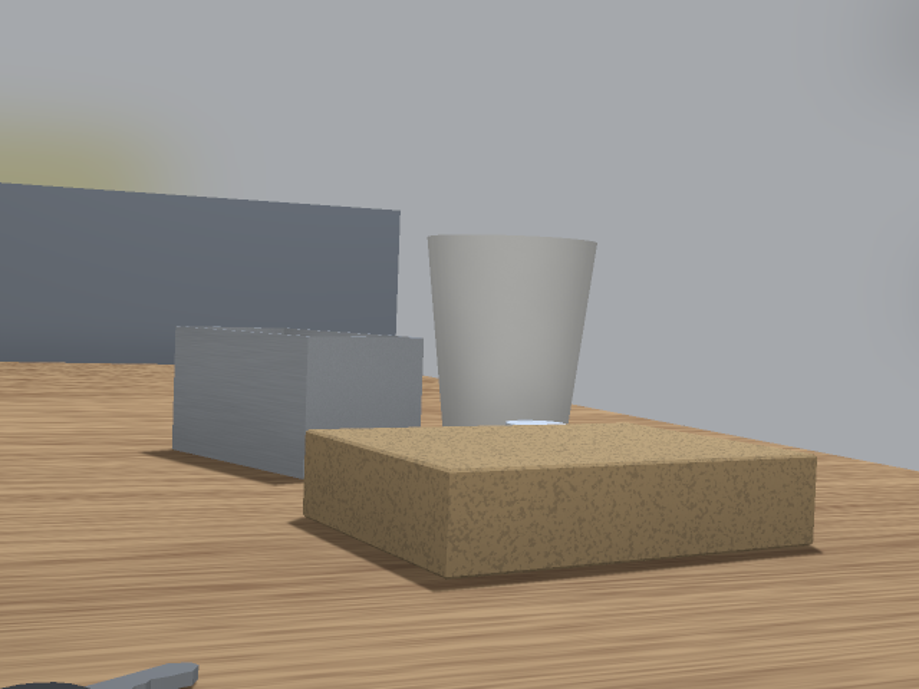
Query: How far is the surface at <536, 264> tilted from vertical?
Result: 7°
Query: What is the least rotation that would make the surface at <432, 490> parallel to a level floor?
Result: 90°
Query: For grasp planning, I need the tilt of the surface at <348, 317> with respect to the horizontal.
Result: 90°
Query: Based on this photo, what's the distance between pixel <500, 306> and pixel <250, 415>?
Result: 113mm
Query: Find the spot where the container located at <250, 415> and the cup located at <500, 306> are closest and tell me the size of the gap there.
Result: 31mm
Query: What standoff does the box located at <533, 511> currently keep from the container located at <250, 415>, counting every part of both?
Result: 71mm
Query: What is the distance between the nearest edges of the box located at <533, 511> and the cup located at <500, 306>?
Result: 85mm
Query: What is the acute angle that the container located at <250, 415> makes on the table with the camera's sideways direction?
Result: 47°
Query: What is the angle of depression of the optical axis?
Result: 2°
